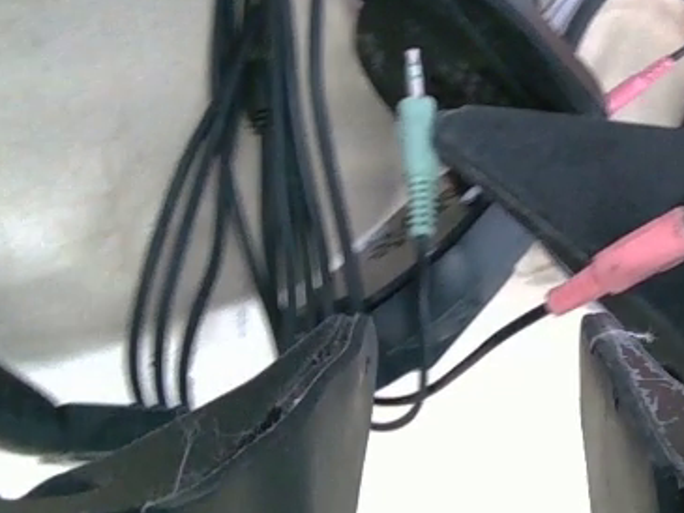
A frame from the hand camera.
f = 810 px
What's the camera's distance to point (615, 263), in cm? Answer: Around 14.7 cm
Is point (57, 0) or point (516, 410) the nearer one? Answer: Point (57, 0)
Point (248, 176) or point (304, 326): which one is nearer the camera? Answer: Point (304, 326)
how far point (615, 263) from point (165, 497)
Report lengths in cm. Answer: Around 10.1 cm
